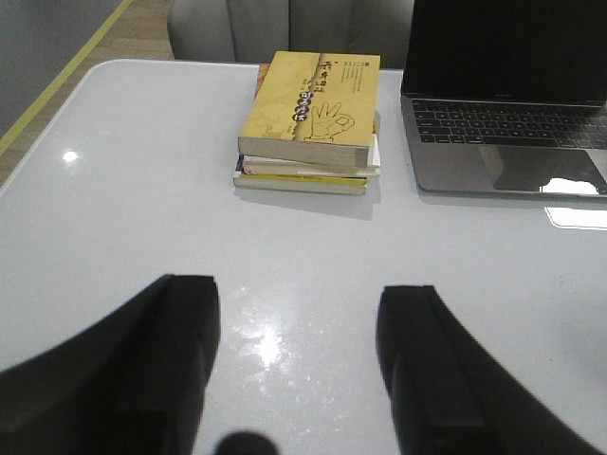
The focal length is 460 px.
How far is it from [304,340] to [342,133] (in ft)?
0.746

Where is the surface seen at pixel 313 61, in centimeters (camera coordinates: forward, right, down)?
(63.4, 1.3, -19.8)

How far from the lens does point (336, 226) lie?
1.646 feet

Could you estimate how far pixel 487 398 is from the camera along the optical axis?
7.5cm

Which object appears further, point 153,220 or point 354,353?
point 153,220

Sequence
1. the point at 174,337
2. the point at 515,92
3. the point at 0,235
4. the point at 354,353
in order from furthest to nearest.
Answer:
the point at 515,92 → the point at 0,235 → the point at 354,353 → the point at 174,337

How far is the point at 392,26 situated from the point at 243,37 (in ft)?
1.002

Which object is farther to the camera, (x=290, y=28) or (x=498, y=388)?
(x=290, y=28)

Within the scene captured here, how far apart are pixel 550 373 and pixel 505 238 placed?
15.0 centimetres

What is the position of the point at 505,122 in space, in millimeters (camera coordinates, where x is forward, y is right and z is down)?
(637, 273, -114)

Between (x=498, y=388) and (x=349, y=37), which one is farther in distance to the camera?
(x=349, y=37)

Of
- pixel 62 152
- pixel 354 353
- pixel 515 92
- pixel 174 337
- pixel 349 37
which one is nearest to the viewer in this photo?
pixel 174 337

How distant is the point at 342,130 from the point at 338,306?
0.196 m

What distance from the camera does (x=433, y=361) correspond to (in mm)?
85

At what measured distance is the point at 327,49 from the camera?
1.014 metres

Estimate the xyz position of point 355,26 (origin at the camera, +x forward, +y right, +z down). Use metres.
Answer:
(0.963, 0.105, -0.372)

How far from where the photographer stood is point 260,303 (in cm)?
42.7

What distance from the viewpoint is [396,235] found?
49.3 cm

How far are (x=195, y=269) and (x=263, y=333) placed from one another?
0.324 feet

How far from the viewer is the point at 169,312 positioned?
0.100 metres

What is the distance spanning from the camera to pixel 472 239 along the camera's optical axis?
492 millimetres

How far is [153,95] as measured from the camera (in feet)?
2.250

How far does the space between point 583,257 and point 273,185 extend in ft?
1.097
